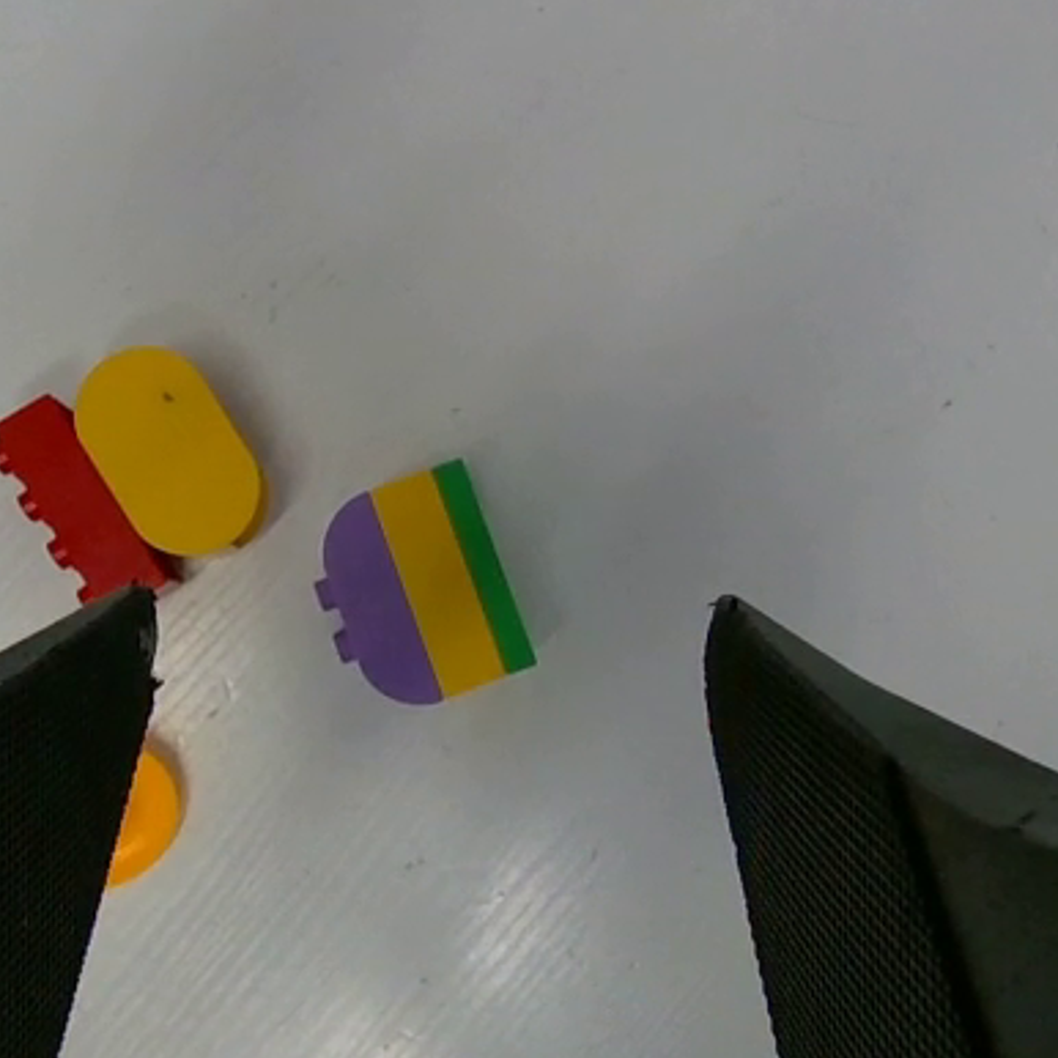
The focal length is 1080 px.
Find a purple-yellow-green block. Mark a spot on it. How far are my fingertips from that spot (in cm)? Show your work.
Where the fingertips would meet: at (424, 611), depth ≈ 14.9 cm
Purple-yellow-green block: at (412, 585), depth ≈ 30.7 cm
Forward = object depth − fingertip depth = 30.7 − 14.9 = 15.8 cm
Right of the fingertips ≈ -1.0 cm
Down from the fingertips ≈ 1.1 cm
Distance = √(forward² + right² + down²) = √(15.8² + (-1.0)² + 1.1²) = 15.9 cm
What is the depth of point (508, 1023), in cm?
32.7
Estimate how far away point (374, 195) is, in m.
0.350
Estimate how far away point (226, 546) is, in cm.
30.5
